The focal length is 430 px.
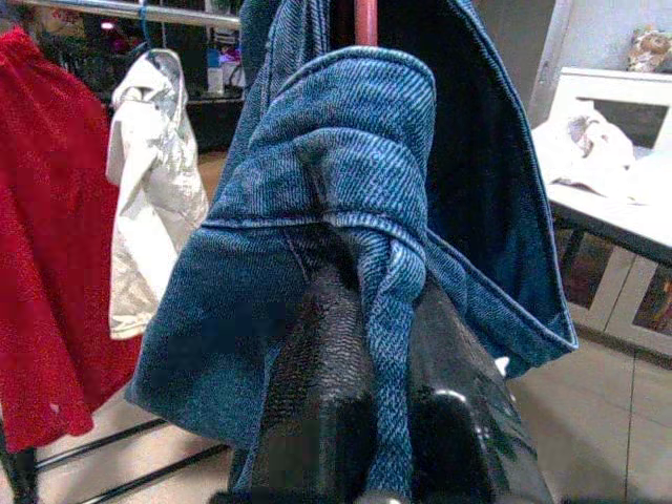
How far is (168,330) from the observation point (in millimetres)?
113

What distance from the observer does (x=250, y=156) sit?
0.100 m

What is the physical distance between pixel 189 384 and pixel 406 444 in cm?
8.1

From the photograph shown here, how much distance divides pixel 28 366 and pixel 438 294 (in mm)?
741

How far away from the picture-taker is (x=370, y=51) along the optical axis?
79 mm

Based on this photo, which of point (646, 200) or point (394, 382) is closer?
point (394, 382)

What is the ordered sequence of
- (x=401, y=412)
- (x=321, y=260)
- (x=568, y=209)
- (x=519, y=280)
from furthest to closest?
(x=568, y=209)
(x=519, y=280)
(x=321, y=260)
(x=401, y=412)

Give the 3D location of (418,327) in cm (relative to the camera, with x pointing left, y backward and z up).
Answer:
(-1.2, -6.4, -1.1)

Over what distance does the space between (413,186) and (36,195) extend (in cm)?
68.7

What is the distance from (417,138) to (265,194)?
0.035 m

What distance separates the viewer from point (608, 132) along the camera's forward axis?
66.5cm

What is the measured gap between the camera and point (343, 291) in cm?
7.1

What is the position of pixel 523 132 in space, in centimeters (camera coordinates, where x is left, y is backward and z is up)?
(-4.8, -11.1, 3.1)

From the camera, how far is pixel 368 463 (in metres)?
0.058

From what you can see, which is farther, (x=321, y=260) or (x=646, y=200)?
(x=646, y=200)

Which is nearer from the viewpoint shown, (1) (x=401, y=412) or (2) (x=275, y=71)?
(1) (x=401, y=412)

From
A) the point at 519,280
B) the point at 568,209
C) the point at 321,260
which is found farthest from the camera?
the point at 568,209

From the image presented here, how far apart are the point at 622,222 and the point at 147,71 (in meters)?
0.678

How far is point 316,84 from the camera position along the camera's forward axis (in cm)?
8.5

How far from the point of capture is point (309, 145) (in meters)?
0.084

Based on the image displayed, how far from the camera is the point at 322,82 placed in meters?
0.084

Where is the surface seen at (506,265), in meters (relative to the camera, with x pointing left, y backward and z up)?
(-0.050, -0.128, -0.004)
